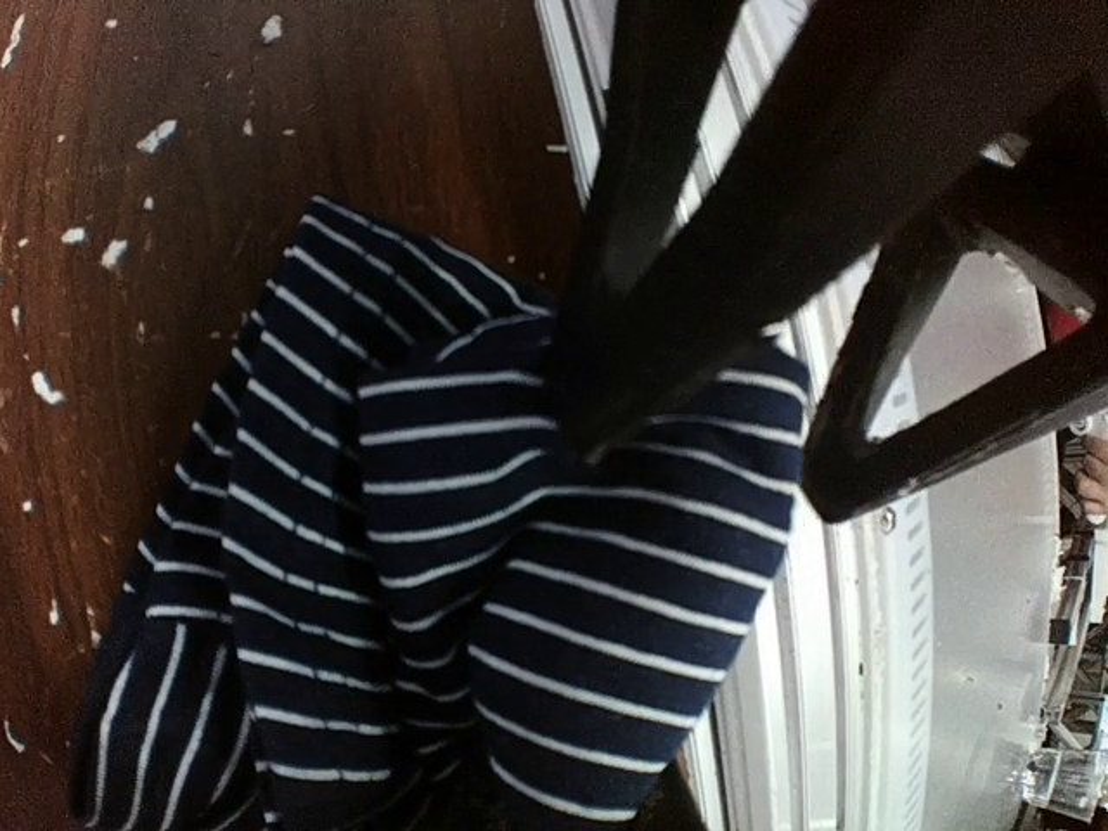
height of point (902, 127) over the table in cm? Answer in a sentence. It's 8.7 cm up.
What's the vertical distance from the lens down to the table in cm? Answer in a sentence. The camera is at 9.8 cm.
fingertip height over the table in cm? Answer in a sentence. The drop is 1.9 cm.
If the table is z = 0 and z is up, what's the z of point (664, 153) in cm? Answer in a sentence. Its height is 5.7 cm.
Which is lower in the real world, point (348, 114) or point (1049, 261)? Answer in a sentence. It's point (348, 114).
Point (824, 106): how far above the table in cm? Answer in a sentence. It's 8.3 cm up.
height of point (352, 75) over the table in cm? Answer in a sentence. It's 0.0 cm up.
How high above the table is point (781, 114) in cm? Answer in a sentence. It's 7.9 cm up.
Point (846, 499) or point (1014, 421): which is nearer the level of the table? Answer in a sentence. It's point (846, 499).
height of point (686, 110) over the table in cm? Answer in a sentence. Its height is 5.9 cm.
